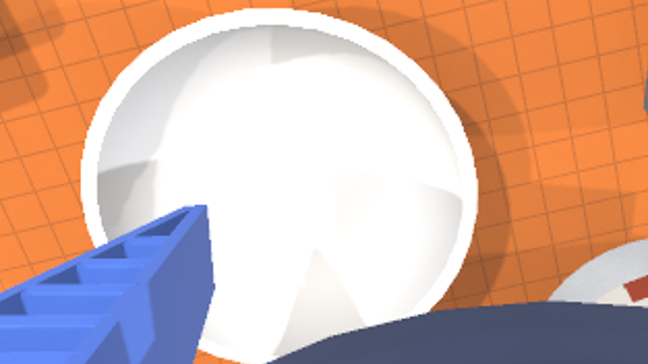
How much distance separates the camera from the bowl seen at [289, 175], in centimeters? 18.6 centimeters
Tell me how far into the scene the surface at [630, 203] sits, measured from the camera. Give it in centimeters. 18.9 centimeters
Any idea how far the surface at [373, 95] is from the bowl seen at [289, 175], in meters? 0.026 meters
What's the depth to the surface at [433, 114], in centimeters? 16.6 centimeters
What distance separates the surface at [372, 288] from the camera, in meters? 0.190 meters
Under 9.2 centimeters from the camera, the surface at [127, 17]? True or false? False
